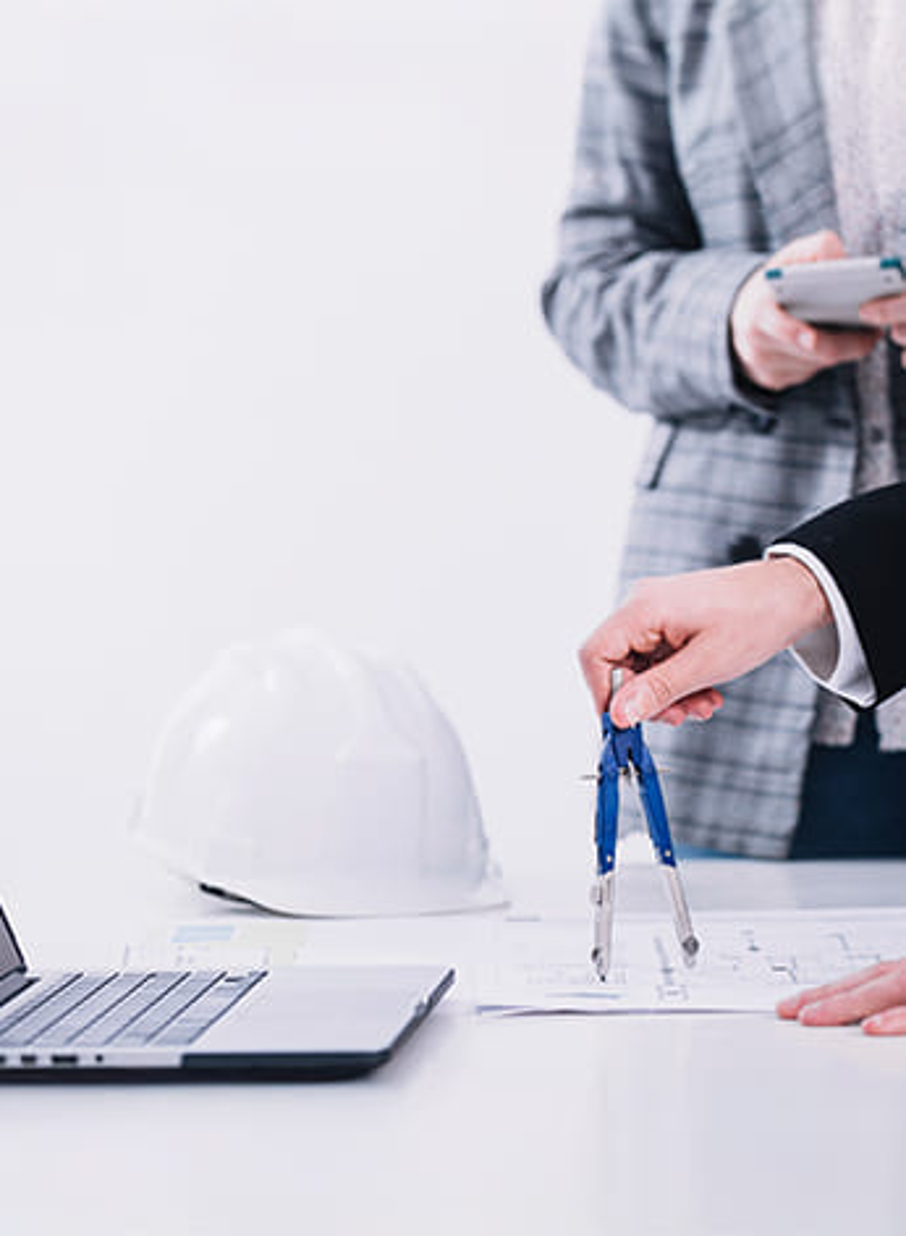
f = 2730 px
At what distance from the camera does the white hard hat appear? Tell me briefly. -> Estimated at 1.86 m.
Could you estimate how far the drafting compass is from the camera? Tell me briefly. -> Approximately 1.56 m.
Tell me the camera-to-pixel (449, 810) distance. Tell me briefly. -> Roughly 1.89 m.
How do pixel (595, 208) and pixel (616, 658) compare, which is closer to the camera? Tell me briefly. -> Should be pixel (616, 658).
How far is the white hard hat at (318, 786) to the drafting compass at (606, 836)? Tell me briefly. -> Best guess: 0.35 m.
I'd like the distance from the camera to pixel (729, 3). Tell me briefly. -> Looks like 2.18 m.
